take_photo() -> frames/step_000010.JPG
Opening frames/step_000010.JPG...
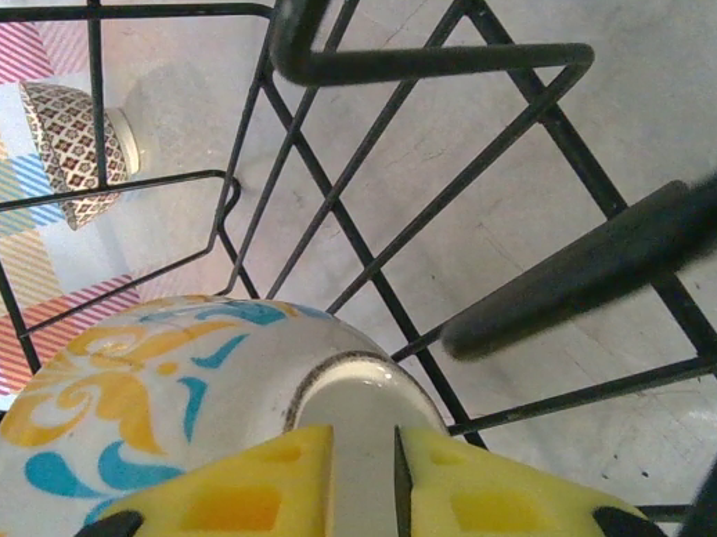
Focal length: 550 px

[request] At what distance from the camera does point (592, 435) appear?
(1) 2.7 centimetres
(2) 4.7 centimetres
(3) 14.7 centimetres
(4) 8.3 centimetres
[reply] 3
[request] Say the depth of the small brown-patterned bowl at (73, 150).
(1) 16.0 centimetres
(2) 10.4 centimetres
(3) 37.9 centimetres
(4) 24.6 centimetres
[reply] 3
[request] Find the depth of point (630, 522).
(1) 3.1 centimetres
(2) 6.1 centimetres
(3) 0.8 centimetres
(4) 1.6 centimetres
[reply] 2
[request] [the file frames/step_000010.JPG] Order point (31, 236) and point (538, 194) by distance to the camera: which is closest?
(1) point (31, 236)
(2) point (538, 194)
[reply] 2
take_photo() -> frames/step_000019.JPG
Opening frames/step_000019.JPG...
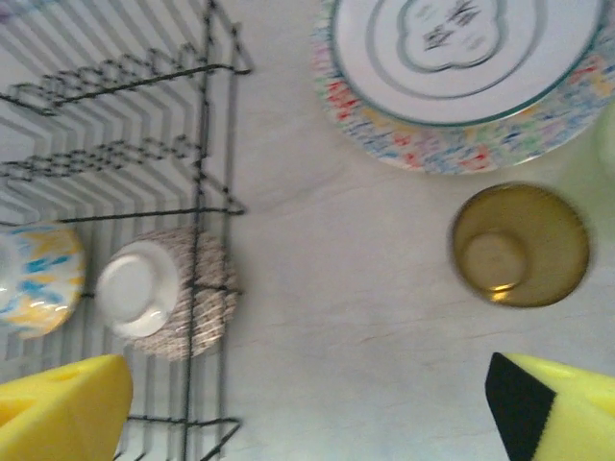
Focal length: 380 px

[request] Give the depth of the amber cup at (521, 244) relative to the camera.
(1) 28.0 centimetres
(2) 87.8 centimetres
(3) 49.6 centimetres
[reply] 1
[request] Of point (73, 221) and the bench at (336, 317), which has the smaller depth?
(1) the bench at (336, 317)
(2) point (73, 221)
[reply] 1
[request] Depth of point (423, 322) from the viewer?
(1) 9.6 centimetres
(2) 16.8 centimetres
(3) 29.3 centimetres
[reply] 3
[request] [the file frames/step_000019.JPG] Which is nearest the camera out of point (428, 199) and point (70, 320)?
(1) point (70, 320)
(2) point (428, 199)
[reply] 2
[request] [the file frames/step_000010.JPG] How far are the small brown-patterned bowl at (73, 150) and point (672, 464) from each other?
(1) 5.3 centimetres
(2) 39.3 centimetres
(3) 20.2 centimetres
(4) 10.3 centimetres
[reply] 2
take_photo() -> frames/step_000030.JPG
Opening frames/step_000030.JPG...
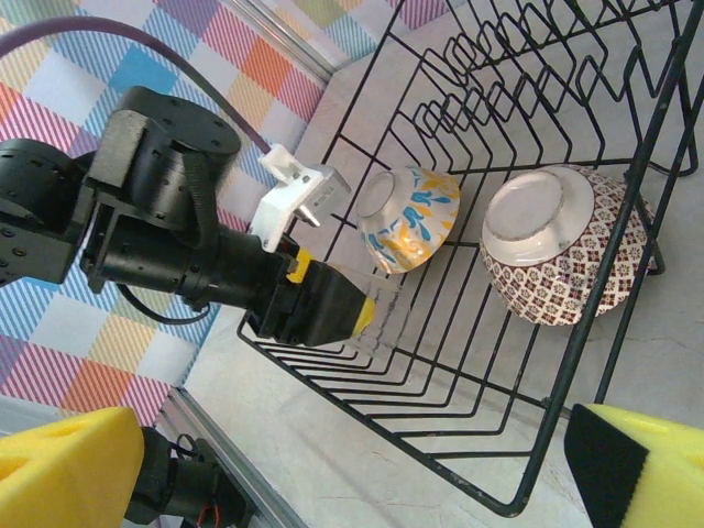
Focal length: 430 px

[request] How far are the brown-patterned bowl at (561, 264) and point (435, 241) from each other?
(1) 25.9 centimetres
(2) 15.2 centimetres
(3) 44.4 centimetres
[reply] 2
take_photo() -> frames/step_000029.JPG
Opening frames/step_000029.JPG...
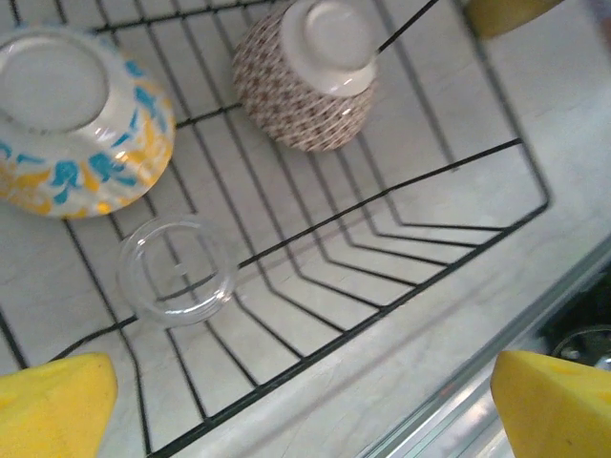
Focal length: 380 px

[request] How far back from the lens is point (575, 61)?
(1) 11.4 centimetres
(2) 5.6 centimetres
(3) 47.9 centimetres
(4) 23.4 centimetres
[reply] 3
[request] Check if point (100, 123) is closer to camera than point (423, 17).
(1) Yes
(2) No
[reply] 1
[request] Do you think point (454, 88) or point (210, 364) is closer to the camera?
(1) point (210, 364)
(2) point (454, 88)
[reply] 1
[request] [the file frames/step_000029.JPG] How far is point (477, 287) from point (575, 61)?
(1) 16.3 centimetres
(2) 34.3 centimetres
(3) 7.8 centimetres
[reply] 2
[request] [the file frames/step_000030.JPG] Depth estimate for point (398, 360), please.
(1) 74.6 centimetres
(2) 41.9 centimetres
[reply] 2
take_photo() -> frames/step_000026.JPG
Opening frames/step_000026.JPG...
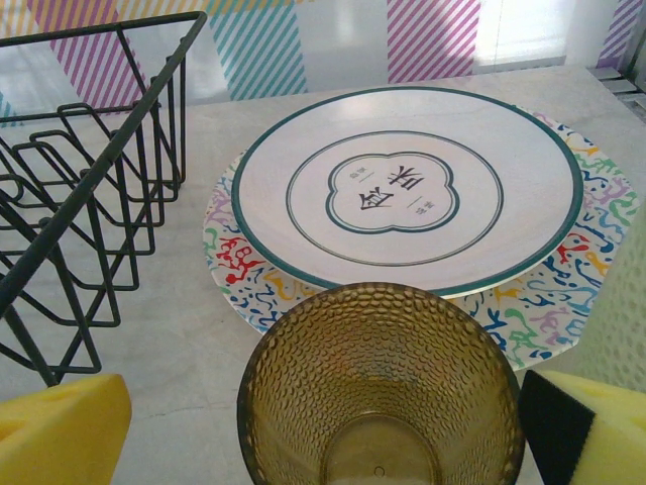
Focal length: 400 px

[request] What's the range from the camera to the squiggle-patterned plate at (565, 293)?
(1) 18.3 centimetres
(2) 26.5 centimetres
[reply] 1
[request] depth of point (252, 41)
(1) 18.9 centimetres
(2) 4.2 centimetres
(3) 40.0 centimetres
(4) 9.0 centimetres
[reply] 3
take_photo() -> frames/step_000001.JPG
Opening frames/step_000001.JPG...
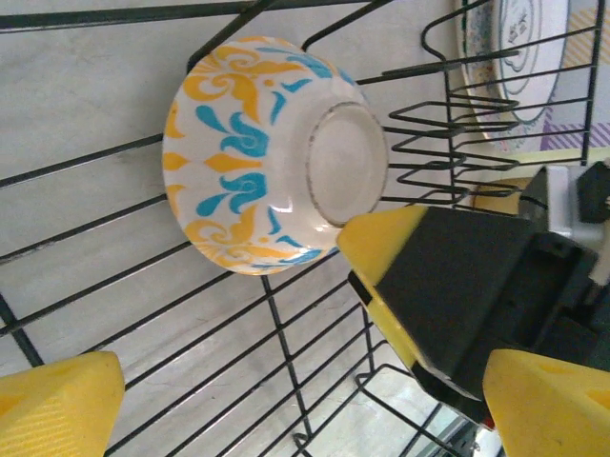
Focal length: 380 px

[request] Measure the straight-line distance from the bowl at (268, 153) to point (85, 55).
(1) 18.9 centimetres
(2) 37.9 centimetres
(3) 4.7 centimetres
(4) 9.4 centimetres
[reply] 4
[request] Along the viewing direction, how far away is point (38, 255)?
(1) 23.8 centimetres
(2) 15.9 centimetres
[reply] 2
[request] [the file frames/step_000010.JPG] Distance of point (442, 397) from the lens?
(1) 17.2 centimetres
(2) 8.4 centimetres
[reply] 1
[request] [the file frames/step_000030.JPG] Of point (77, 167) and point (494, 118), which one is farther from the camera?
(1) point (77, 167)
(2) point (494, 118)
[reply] 2
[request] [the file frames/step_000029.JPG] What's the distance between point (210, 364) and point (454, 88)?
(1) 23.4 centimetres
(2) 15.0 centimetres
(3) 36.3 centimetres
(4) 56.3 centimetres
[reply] 3
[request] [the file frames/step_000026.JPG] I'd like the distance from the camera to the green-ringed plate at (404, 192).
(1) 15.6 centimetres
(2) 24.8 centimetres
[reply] 2
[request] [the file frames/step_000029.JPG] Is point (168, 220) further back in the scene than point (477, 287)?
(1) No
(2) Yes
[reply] 1
